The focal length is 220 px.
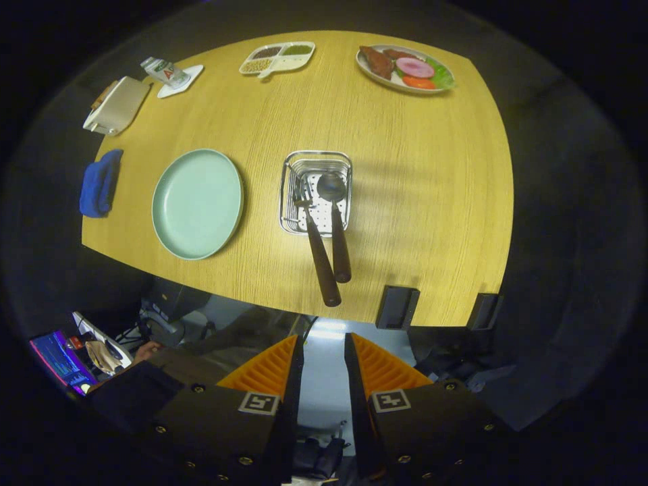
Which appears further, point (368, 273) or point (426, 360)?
point (426, 360)

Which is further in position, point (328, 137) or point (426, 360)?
point (426, 360)

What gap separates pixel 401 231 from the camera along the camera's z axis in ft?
1.06

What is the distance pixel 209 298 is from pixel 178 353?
0.89 m

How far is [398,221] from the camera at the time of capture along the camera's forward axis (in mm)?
324

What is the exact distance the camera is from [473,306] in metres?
0.32

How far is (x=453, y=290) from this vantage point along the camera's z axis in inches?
12.60

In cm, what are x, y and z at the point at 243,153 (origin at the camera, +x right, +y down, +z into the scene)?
(-13.9, -18.1, 34.1)

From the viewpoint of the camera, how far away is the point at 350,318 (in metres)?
0.34

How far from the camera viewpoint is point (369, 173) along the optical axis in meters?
0.32

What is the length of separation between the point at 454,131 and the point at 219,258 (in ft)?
1.65

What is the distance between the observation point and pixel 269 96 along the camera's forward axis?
1.077 feet

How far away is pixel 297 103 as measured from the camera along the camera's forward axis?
1.067 feet

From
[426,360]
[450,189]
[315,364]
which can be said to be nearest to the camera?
[450,189]

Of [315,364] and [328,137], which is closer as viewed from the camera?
[328,137]

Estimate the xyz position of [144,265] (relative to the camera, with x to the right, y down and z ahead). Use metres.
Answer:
(-0.408, 0.054, 0.381)

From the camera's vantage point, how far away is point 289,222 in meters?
0.34

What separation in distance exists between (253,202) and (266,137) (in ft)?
0.45

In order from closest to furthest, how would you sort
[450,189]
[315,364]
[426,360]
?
[450,189]
[426,360]
[315,364]

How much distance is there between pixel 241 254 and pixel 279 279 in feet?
0.26

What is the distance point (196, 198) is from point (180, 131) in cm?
20.8

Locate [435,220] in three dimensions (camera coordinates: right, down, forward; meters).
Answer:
(0.176, -0.042, 0.318)

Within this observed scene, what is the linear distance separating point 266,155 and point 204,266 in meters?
0.25
